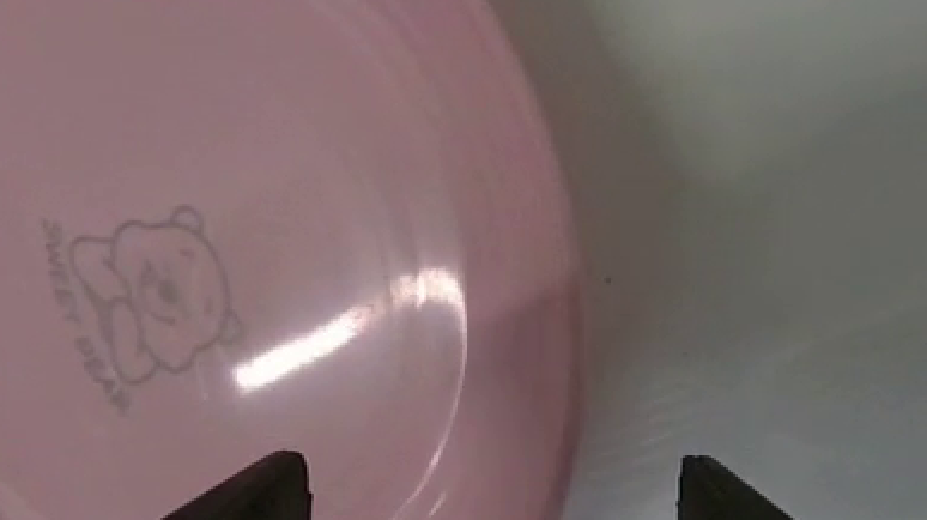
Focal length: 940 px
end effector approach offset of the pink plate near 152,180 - 6.7 cm
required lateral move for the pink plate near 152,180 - Left
